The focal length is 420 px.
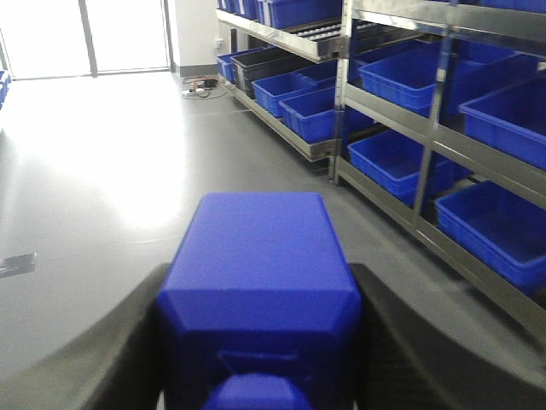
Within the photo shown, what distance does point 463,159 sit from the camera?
1.44 m

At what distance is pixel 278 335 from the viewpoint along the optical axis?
0.286ft

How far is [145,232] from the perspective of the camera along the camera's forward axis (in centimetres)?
194.3

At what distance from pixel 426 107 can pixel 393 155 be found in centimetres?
60.0

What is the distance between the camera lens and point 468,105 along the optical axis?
1382 mm

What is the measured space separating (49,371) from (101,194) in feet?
7.75

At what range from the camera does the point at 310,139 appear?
7.609ft

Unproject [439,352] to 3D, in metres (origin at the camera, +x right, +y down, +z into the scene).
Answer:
(0.031, 0.029, 0.075)

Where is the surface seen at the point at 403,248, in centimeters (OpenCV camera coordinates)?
(59.7, 26.8, 181.0)

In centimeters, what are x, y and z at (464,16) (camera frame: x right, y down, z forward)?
(63.2, -53.4, 133.5)

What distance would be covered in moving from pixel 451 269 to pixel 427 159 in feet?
1.50

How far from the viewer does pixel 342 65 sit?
2.08 m

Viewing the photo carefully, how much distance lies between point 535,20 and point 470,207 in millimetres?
750

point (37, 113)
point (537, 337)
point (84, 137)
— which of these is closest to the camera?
point (537, 337)

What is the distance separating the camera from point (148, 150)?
9.173 feet

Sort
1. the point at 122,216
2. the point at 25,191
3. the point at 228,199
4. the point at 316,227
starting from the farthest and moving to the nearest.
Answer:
the point at 25,191
the point at 122,216
the point at 228,199
the point at 316,227

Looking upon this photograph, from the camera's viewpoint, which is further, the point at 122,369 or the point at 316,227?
the point at 316,227

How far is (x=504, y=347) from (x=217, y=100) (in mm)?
2969

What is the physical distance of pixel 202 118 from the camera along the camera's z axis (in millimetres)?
3358

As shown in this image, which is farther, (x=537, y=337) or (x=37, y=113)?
(x=37, y=113)

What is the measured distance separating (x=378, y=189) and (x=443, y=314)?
65.4cm

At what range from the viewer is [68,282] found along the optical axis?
1.64 meters

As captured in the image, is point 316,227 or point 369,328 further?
point 316,227
